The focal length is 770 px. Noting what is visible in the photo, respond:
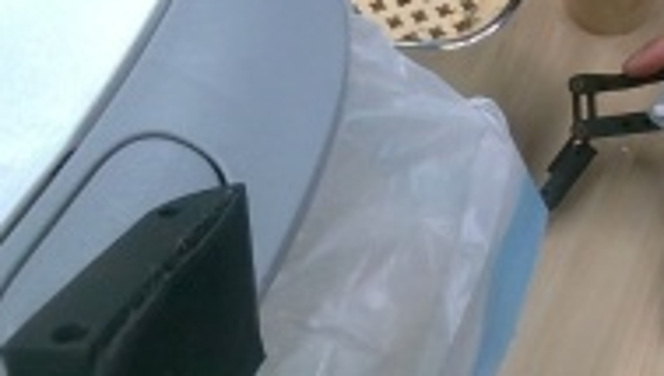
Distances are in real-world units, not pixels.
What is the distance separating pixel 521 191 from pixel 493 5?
16.7cm

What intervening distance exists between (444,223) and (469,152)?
0.018m

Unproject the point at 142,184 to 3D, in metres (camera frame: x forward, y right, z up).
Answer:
(0.130, -0.030, 0.001)

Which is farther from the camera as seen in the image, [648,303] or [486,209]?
[648,303]

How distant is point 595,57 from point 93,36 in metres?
0.356

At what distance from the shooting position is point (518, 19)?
450mm

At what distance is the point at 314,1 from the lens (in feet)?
0.490

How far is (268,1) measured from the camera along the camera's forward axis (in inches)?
5.80

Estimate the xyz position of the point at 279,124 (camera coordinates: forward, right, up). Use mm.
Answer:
(138, -9, 11)

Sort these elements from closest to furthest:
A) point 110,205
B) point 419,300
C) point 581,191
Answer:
point 110,205, point 419,300, point 581,191

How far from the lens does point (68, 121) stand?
13.5 cm

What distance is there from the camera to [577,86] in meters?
0.357

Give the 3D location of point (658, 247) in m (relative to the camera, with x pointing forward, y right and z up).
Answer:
(0.377, 0.170, -0.031)

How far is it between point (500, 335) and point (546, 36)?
0.298 metres

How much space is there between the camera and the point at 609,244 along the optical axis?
0.380 meters

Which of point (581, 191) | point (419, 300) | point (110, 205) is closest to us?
point (110, 205)

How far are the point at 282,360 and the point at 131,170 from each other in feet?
0.137

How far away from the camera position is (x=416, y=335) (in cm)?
15.3

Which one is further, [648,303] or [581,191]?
[581,191]

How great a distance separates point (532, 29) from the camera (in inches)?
17.57

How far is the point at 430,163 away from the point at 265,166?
0.135ft

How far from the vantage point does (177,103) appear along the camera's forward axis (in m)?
0.137
